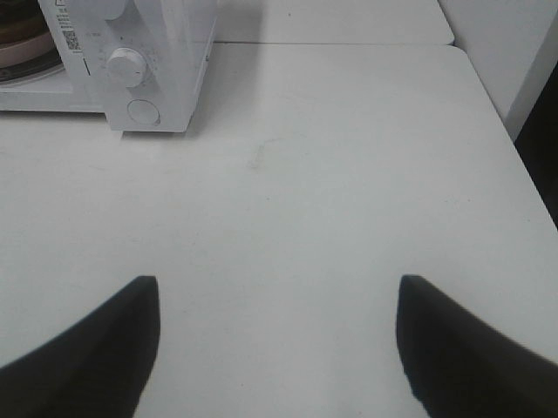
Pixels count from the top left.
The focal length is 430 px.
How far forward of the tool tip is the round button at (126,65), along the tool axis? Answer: 36 cm
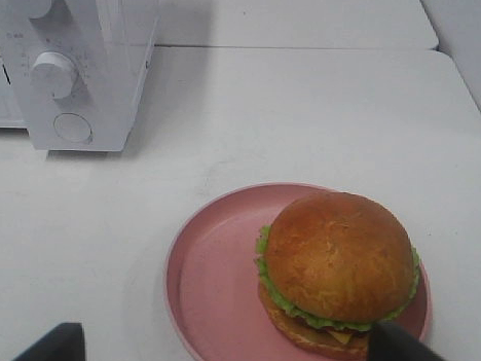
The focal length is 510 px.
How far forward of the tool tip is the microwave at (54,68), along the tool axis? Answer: 36 cm
